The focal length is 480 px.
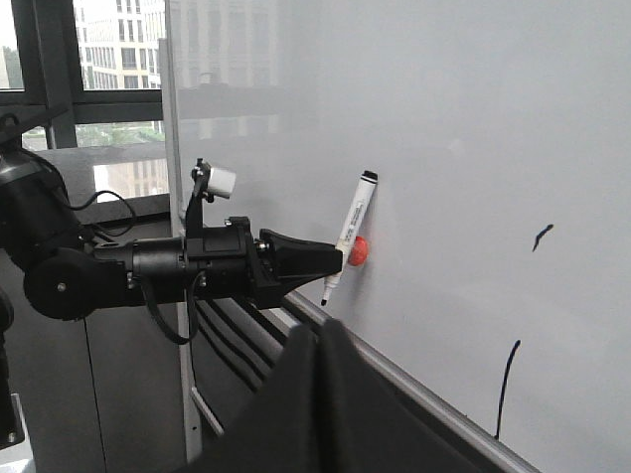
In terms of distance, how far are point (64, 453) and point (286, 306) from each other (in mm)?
767

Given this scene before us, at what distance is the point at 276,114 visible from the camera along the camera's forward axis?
574 mm

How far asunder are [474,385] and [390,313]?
0.10m

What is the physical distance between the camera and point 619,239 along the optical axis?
279 mm

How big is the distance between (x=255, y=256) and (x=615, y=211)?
0.817ft

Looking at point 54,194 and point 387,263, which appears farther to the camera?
point 387,263

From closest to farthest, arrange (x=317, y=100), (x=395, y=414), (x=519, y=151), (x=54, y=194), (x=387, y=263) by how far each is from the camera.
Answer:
1. (x=395, y=414)
2. (x=519, y=151)
3. (x=54, y=194)
4. (x=387, y=263)
5. (x=317, y=100)

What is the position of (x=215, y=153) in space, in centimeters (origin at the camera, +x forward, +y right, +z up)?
(74.9, -15.4, 12.8)

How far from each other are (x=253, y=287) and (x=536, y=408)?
8.75 inches

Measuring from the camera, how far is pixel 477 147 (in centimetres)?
34.8

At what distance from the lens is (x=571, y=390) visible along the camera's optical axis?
0.32m

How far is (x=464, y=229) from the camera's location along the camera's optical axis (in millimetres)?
369

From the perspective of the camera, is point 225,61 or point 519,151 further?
point 225,61

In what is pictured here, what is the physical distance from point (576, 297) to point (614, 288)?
24 mm

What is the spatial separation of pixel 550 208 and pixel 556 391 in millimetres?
123

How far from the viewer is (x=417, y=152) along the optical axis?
39.6 centimetres

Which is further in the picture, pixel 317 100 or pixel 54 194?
pixel 317 100

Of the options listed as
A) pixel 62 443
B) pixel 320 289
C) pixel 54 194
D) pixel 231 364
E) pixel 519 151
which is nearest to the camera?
pixel 519 151

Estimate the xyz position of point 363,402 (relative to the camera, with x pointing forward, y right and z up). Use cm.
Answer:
(7.8, 0.8, -2.6)

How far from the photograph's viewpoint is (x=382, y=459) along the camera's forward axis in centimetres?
6.3

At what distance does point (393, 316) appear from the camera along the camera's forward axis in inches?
18.06

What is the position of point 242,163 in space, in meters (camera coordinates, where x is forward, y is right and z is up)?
(0.674, -0.101, 0.101)

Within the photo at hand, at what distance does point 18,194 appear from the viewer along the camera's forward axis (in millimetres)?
354
